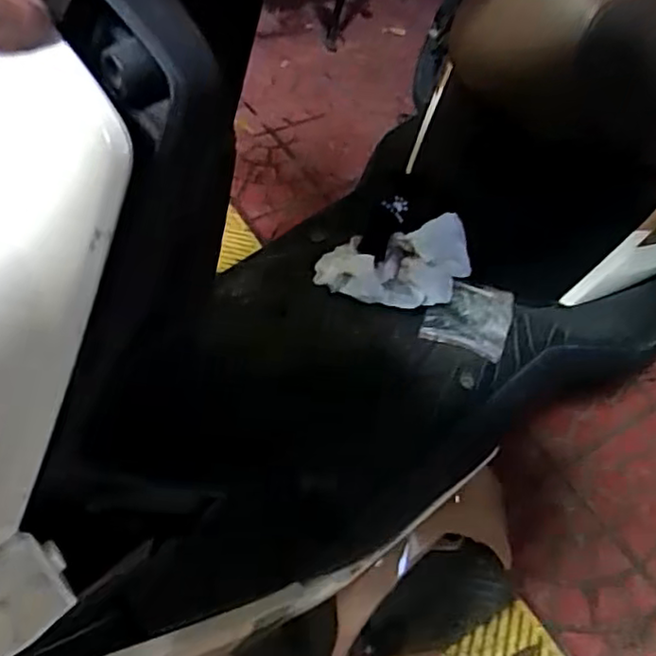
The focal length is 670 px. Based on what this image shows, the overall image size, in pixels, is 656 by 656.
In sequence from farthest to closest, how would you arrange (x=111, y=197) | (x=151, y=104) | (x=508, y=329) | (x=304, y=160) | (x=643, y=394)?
(x=304, y=160) → (x=643, y=394) → (x=508, y=329) → (x=151, y=104) → (x=111, y=197)

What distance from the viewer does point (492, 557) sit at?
982 millimetres

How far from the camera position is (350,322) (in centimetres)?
79.7

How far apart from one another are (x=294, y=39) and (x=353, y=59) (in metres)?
0.21

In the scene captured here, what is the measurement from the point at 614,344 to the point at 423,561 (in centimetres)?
39.8

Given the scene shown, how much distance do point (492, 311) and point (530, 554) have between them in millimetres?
456

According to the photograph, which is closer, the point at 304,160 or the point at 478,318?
the point at 478,318

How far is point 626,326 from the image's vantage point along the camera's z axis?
81.5 cm

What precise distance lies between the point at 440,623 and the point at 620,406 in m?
0.53

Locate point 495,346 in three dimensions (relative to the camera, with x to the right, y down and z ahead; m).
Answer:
(0.197, 0.022, 0.781)

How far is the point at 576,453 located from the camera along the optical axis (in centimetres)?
113.5

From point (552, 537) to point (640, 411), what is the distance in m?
0.30

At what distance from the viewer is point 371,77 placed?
5.622 ft

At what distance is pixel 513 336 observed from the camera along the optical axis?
79.2cm

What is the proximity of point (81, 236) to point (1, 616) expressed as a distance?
0.565 ft

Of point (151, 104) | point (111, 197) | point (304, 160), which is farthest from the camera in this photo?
point (304, 160)

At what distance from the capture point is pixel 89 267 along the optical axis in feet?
0.63

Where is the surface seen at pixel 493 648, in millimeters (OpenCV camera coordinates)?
(227, 438, 914)

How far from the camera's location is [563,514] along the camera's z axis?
107.7 centimetres

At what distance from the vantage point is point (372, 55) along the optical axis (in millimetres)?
1749

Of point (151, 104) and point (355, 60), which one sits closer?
point (151, 104)

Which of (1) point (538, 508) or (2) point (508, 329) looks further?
(1) point (538, 508)

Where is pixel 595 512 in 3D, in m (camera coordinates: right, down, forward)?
(0.436, 0.300, 1.082)
